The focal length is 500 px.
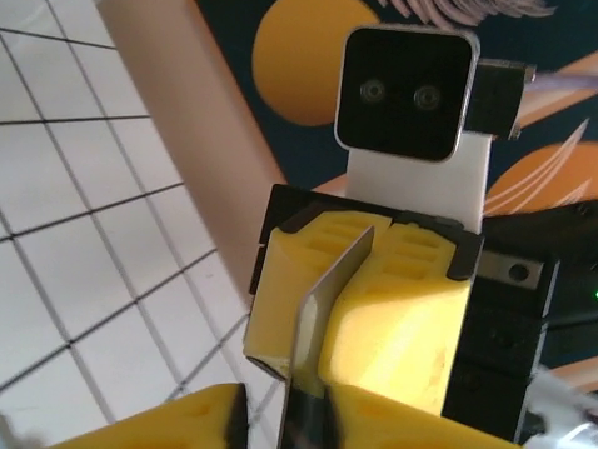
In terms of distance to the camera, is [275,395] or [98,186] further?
[275,395]

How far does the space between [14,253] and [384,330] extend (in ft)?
1.234

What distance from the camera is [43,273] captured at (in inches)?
15.86

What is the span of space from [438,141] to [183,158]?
0.576 meters

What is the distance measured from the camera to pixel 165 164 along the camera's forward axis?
644 millimetres

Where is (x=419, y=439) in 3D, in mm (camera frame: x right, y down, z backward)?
(17, 31, -71)

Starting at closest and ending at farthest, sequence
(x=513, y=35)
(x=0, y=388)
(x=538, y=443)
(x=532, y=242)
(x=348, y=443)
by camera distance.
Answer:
(x=348, y=443) < (x=532, y=242) < (x=538, y=443) < (x=0, y=388) < (x=513, y=35)

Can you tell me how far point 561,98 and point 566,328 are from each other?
0.439 meters

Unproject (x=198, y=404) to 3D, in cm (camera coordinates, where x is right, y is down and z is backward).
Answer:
(-1.6, 2.9, -8.0)

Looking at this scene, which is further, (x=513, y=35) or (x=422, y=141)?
(x=513, y=35)

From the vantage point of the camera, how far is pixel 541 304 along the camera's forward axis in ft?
0.550

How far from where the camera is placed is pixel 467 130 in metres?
0.165

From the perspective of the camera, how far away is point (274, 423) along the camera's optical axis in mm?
629

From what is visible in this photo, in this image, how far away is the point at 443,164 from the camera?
6.65 inches

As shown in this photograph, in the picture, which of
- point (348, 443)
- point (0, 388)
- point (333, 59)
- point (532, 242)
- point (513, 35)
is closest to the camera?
point (348, 443)

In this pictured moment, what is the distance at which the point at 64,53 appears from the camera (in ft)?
1.785

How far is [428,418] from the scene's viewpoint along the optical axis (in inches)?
2.99

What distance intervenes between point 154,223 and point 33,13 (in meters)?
0.263

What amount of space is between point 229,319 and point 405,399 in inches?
21.45

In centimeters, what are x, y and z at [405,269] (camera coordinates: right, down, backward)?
(2.5, 1.1, -11.7)

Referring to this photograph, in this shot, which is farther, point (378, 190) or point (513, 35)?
point (513, 35)

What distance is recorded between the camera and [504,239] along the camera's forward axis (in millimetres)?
224
